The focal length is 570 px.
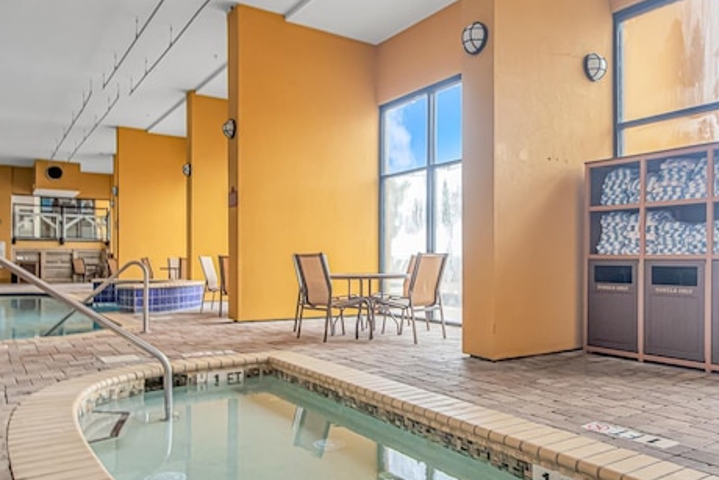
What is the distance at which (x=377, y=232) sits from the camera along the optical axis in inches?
341

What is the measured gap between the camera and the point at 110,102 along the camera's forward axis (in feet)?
39.7

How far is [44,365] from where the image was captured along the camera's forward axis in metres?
4.33

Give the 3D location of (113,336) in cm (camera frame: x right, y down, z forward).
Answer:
(-243, 98, 591)

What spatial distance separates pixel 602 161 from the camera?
4890mm

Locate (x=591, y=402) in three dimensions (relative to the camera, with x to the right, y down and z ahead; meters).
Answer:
(1.32, 0.92, 3.11)

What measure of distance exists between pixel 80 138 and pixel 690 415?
52.0 feet

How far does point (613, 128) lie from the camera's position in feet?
17.6

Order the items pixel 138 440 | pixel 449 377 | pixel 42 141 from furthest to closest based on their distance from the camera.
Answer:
pixel 42 141, pixel 449 377, pixel 138 440

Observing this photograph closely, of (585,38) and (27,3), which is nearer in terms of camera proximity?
(585,38)

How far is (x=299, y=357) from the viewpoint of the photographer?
4.64 m

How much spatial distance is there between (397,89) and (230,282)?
355cm

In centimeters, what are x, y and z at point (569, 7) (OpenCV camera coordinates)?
(187, -206, 507)

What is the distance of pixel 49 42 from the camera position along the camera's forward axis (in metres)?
9.12

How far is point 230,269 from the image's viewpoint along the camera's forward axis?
7685 mm

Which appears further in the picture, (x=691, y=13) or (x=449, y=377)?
(x=691, y=13)

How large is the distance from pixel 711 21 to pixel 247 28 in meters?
5.35

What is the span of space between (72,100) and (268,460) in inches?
448

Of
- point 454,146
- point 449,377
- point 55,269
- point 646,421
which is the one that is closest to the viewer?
point 646,421

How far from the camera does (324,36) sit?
8302 millimetres

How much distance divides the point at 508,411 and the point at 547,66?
10.5ft

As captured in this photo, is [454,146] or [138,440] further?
[454,146]

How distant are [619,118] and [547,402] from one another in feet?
11.1
